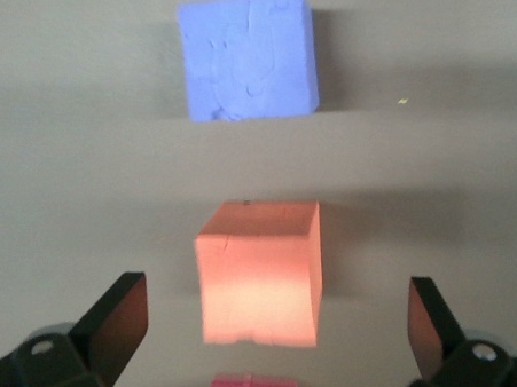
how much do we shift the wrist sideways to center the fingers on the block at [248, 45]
left by 18 mm
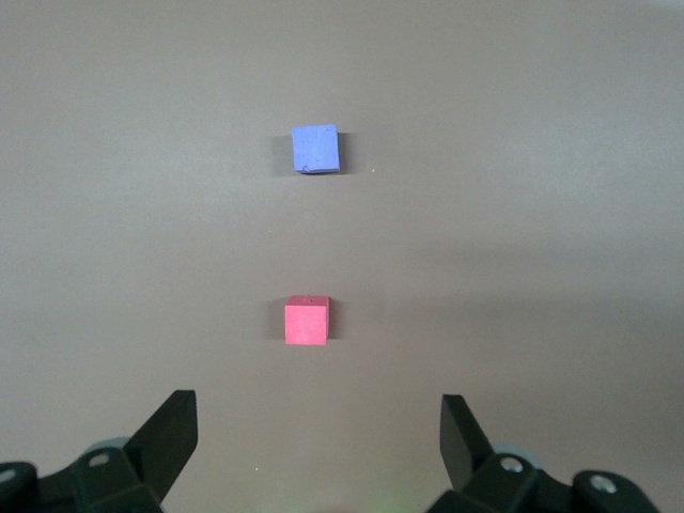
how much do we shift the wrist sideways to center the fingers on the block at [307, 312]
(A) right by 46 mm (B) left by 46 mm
B
